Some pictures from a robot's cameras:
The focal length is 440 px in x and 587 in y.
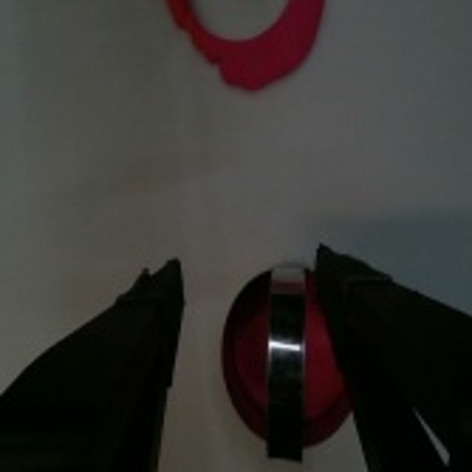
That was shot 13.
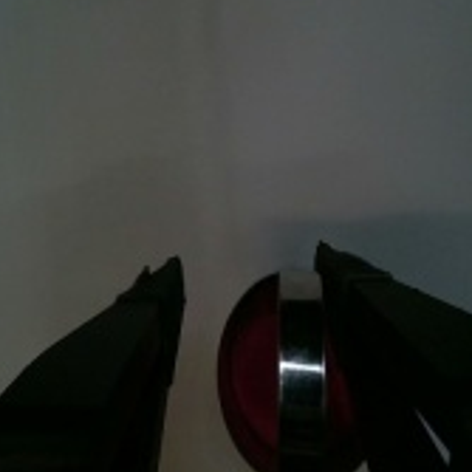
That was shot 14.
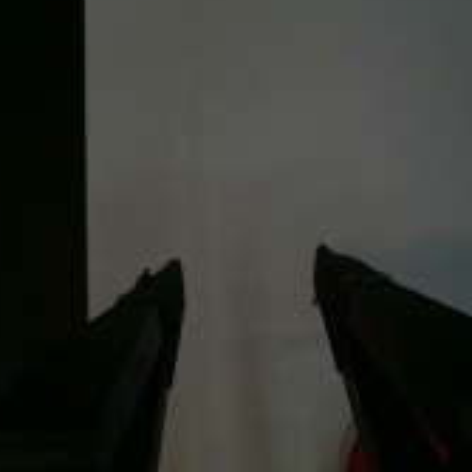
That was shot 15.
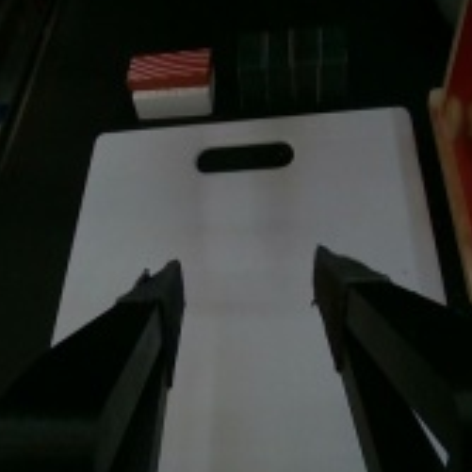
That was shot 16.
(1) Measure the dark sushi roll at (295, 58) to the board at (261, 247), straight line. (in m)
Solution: roughly 0.134 metres
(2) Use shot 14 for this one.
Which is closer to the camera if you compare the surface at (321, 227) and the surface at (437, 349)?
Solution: the surface at (437, 349)
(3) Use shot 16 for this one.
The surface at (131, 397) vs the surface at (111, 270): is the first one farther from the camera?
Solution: no
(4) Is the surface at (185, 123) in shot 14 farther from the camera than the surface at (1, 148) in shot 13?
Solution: no
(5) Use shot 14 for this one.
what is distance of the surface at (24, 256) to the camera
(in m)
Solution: roughly 0.192 metres
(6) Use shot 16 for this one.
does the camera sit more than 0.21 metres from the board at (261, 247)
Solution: yes
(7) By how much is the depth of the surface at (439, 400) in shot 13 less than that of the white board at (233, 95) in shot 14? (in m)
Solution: 0.105 metres
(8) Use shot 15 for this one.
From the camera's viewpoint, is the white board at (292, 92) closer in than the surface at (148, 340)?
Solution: no
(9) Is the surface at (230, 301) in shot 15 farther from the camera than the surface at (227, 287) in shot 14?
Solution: yes
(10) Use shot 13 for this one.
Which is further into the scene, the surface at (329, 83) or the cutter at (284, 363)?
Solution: the surface at (329, 83)
